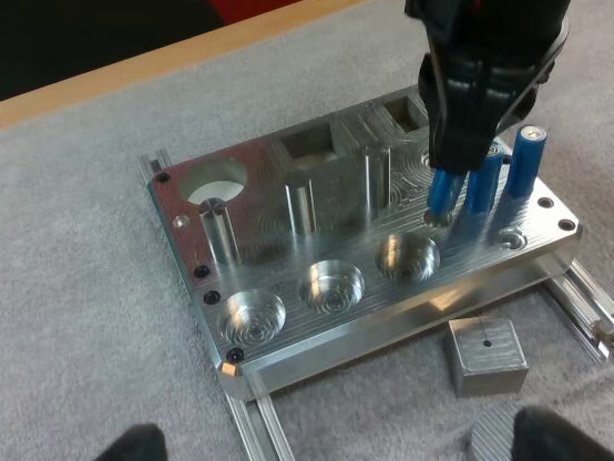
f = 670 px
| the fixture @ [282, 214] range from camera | 18 inches. |
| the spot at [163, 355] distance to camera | 18 inches. |
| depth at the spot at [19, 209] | 22 inches. |
